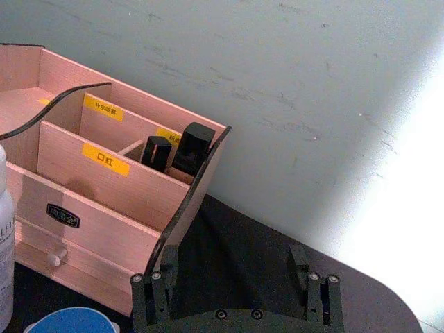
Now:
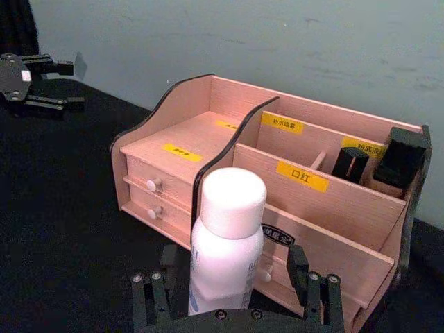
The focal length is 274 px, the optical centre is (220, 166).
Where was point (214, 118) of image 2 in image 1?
[40, 96]
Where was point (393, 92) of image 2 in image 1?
[217, 96]
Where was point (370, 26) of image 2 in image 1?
[200, 34]
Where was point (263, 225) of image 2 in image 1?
[49, 205]
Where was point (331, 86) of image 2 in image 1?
[169, 82]
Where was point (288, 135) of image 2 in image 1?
[109, 121]
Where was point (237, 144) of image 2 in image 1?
[43, 122]
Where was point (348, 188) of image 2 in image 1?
[146, 172]
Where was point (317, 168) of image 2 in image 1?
[125, 154]
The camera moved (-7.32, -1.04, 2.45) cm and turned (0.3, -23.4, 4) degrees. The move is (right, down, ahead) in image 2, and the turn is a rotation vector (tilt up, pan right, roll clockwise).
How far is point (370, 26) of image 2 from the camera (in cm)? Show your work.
In image 1: (200, 34)
Lens distortion: small
Without the rotation = (200, 34) rotated by (-0.3, 23.4, -4) degrees = (305, 27)
Shift in x = 305 − 370 = -65 px
Pixels from centre = 305 − 220 = 85 px
Depth = (focal length × move right − pixels from centre × move ahead) ÷ shift = (274 × (-7.32) − 85 × 2.45) ÷ (-65) = (-2005.68 − 208.25) ÷ (-65) = -2213.93 ÷ (-65) = 34.1 cm
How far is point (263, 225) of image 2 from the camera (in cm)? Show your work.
In image 1: (49, 205)
Lens distortion: small
Without the rotation = (49, 205) rotated by (-0.3, 23.4, -4) degrees = (181, 207)
Shift in x = 181 − 263 = -82 px
Pixels from centre = 181 − 220 = -39 px
Depth = (focal length × move right − pixels from centre × move ahead) ÷ shift = (274 × (-7.32) − (-39) × 2.45) ÷ (-82) = (-2005.68 − (-95.55)) ÷ (-82) = -1910.13 ÷ (-82) = 23.3 cm
